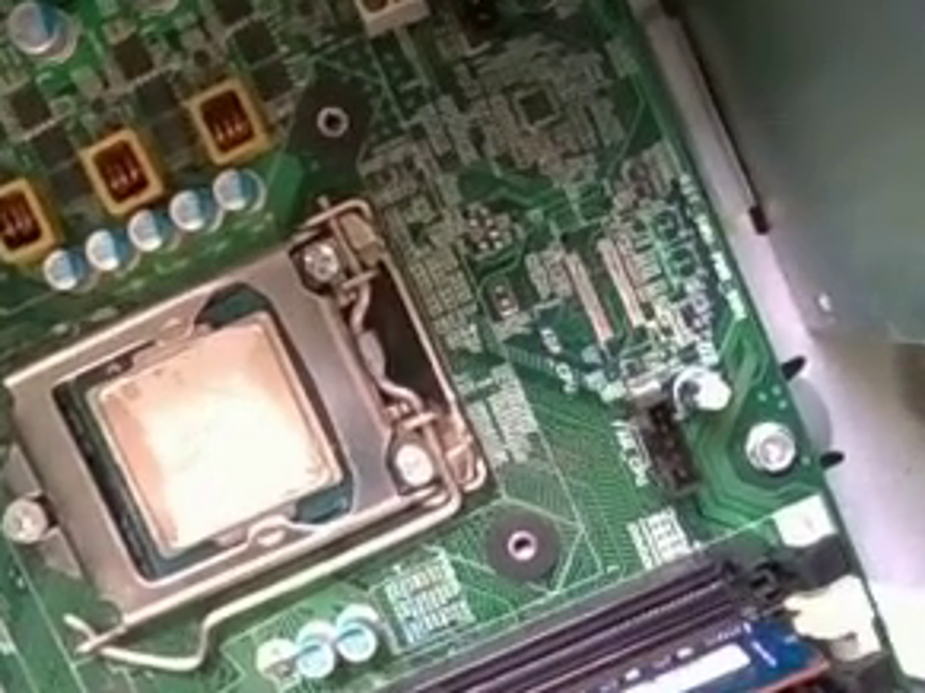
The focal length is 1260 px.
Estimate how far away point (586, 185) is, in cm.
19.9
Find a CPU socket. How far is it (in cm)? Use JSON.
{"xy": [249, 437], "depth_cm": 20.1}
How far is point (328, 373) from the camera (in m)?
0.200
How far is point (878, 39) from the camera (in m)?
0.140
